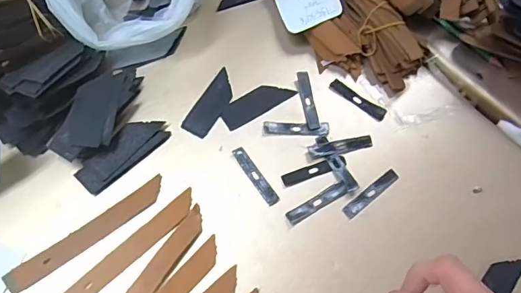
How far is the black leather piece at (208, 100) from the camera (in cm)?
37.0
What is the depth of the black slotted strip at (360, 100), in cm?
37.7
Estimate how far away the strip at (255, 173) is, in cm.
34.7
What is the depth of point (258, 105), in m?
0.370
